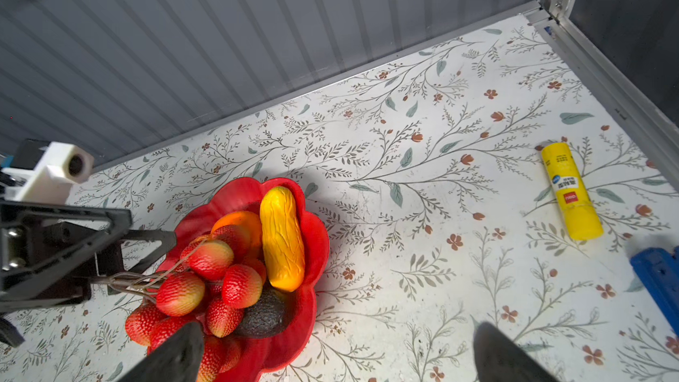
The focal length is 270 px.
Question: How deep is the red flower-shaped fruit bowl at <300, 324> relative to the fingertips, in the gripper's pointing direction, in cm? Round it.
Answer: 14 cm

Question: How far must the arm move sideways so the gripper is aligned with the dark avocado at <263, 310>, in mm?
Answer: Left: 80 mm

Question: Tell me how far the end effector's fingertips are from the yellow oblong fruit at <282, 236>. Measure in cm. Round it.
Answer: 24 cm

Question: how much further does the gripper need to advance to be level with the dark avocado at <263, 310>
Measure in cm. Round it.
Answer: 14 cm

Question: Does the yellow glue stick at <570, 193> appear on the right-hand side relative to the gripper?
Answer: Yes

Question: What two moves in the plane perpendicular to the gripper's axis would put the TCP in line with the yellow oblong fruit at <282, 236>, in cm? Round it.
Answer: Left: 7 cm, down: 11 cm

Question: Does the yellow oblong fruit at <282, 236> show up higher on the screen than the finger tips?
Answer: Yes

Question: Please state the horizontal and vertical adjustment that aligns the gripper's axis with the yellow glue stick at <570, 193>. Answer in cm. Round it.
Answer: Right: 23 cm, down: 4 cm

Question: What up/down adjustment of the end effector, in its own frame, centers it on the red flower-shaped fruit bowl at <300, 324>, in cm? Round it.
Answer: Down: 17 cm

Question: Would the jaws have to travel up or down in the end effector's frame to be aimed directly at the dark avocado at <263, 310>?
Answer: Down

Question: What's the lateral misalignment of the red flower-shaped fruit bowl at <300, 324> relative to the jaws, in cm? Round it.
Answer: Left: 4 cm

